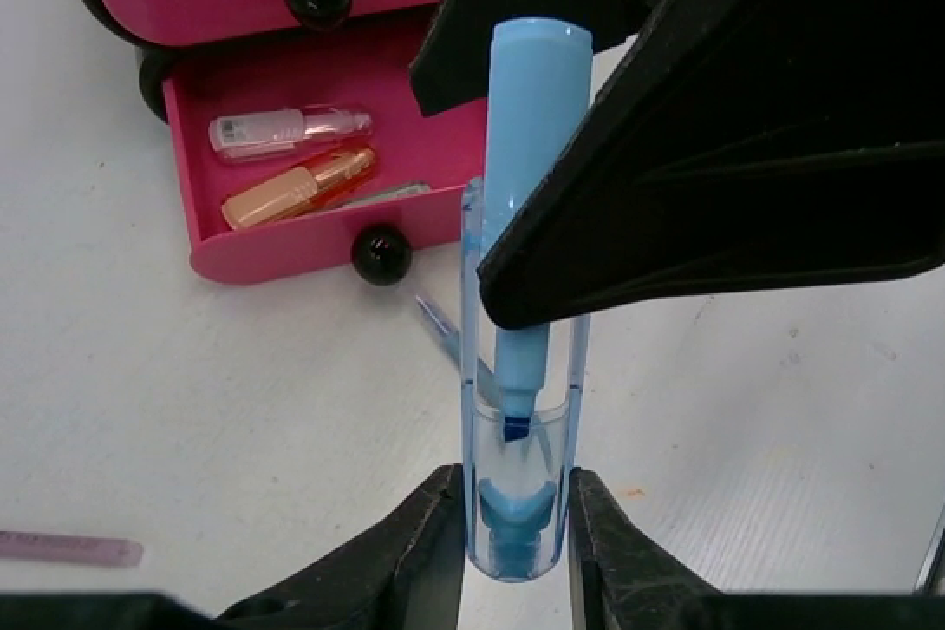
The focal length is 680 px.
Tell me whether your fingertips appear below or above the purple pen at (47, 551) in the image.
above
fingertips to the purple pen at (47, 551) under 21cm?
no
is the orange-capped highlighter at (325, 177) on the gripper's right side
no
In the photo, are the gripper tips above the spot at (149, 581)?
yes
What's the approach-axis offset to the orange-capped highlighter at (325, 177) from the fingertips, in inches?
9.4
